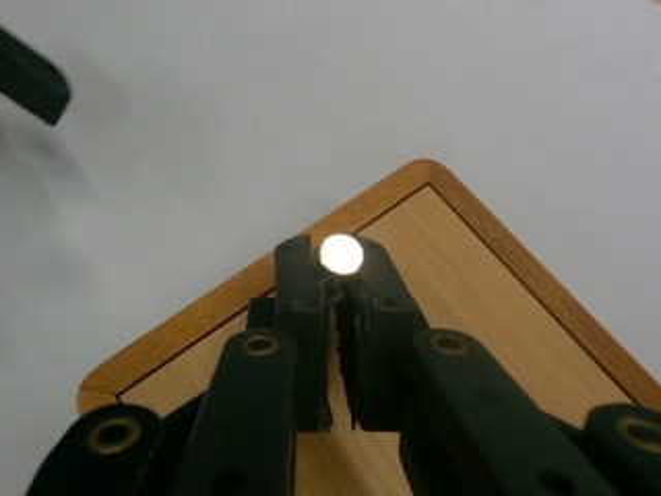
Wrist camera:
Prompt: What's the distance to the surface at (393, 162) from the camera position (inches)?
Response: 8.0 in

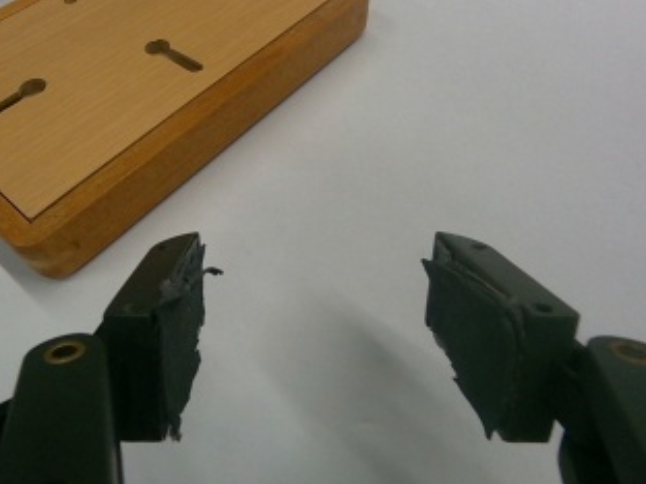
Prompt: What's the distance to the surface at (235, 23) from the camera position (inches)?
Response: 6.8 in

